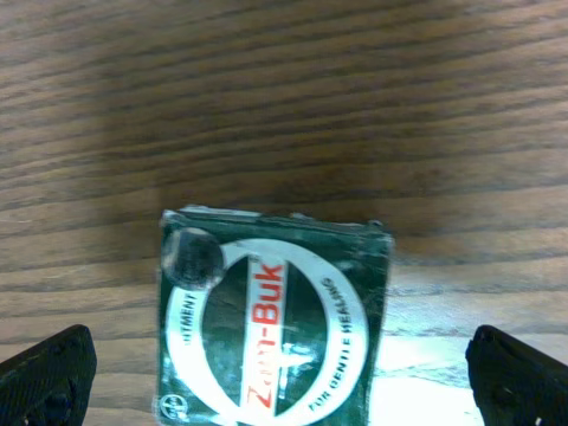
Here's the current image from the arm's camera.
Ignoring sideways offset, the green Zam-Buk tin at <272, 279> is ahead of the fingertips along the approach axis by 0.01 meters.
